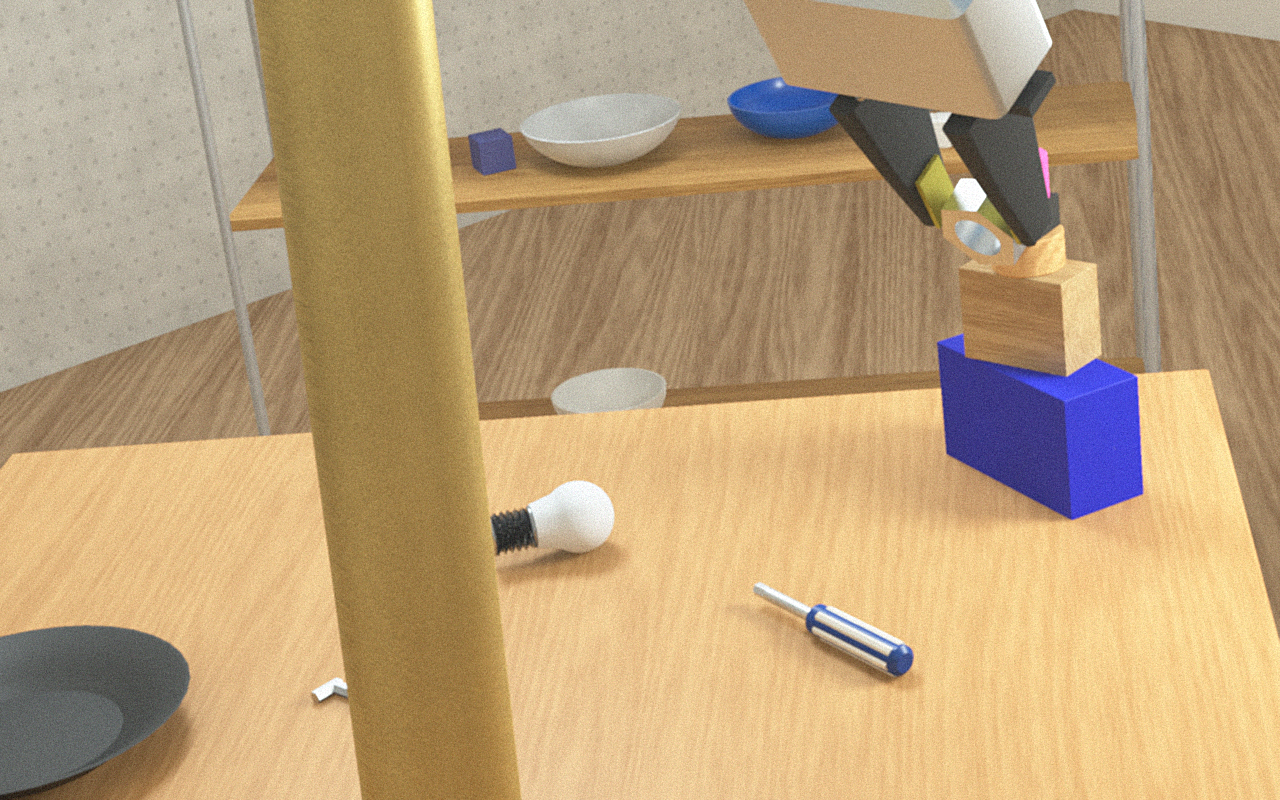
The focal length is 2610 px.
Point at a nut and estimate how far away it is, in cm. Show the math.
Pixel: (978, 227)
Opposite edges: (950, 196), (1002, 264)
Apparent size = sqrt((1002 - 950)**2 + (264 - 196)**2) = 86 px
True size ~ 3.5 cm
Distance = focal length * true size / apparent size = 2610 * 3.5 / 86 = 106.2 cm
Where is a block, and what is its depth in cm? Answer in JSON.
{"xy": [1045, 429], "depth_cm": 148.5}
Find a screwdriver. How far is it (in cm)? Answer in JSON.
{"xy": [846, 633], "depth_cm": 136.3}
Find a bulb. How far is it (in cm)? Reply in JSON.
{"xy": [556, 521], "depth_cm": 150.4}
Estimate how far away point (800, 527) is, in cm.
152.2
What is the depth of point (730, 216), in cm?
436.3
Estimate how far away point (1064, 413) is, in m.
1.46
